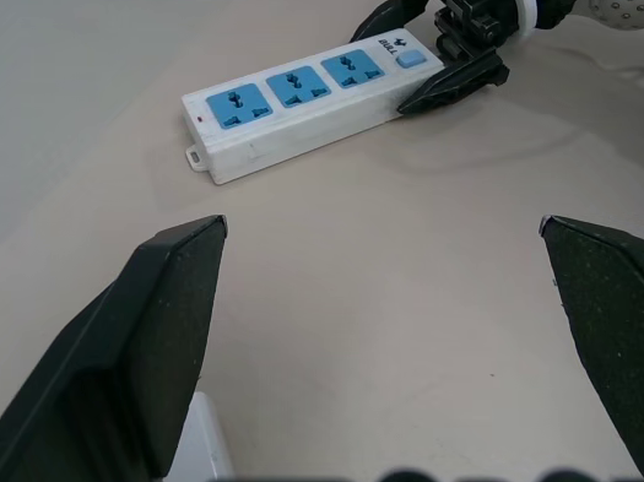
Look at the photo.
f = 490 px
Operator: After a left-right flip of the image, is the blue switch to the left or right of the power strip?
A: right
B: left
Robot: B
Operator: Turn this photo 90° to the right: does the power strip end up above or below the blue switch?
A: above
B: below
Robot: A
